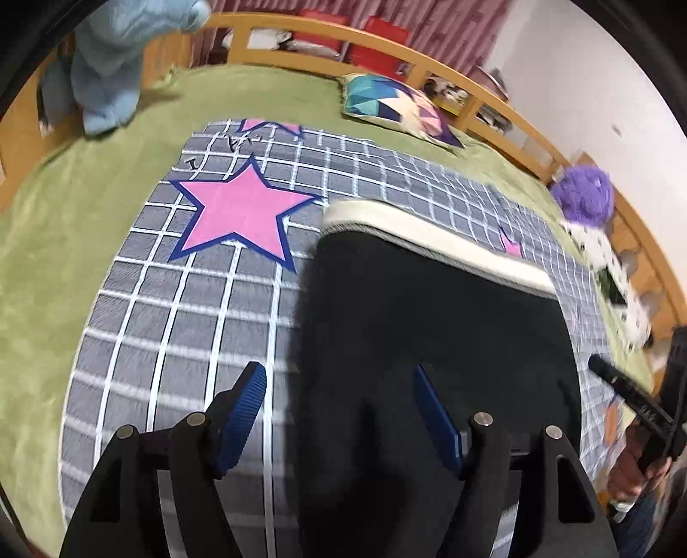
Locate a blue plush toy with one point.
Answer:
(112, 64)

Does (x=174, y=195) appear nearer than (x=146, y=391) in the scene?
No

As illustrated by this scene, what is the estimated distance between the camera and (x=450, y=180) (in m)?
0.488

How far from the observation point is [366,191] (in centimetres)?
34.7

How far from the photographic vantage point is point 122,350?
14.8cm

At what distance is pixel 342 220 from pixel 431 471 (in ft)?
0.648

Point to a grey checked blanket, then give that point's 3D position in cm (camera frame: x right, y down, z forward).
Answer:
[180,326], at (-12.3, 2.1, 17.8)

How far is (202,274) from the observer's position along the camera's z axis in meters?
0.208

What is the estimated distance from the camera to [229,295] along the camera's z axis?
0.207 metres

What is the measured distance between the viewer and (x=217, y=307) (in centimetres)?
19.7

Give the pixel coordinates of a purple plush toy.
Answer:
(584, 193)

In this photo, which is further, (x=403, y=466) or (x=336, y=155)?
(x=336, y=155)

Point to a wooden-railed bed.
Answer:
(329, 29)

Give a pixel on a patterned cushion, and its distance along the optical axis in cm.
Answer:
[399, 107], 54.5 cm

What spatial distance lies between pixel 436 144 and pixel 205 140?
60.2 centimetres

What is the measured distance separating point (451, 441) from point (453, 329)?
13.8 centimetres

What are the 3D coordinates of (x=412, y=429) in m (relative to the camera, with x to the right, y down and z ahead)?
(0.045, 0.081, 0.144)

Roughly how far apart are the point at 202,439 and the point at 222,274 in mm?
178

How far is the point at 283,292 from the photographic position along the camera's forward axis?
22.6 centimetres

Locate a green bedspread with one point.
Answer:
(51, 240)

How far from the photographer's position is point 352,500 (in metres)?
0.115

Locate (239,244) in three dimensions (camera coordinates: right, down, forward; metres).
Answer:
(-0.097, -0.052, 0.239)

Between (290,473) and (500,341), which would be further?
(500,341)
